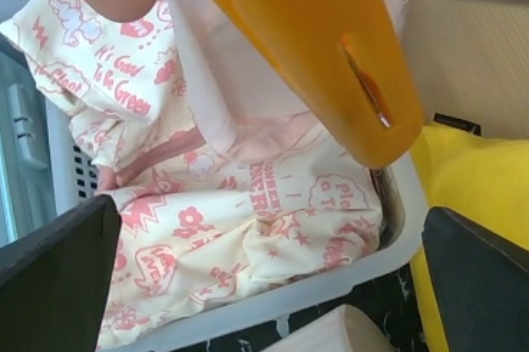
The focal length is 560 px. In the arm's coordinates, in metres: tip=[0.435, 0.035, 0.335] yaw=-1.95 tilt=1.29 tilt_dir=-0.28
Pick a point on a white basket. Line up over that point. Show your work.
White basket: pixel (400, 191)
Where the gripper would land: (414, 325)
Offset right in the image ≈ 0.012 m, after correcting for the viewing angle (in raw pixels, the point is left of the landing spot)
Offset up in the image ≈ 0.073 m
Image right, in the arm's axes = (cos(yaw), sin(yaw)) = (cos(-1.95), sin(-1.95)) = (-0.370, -0.929)
Image up, in the arm's axes = (-sin(yaw), cos(yaw)) = (0.929, -0.370)
Move = offset right * image right + offset up * image up = 0.012 * (-0.370, -0.929) + 0.073 * (0.929, -0.370) = (0.063, -0.038) m
New position = tip + move = (0.435, 0.035) + (0.063, -0.038) = (0.498, -0.003) m
Length of the move = sqrt(0.063^2 + (-0.038)^2) = 0.074 m
Lined up before the move (within 0.02 m)? 0.074 >= 0.02, so no
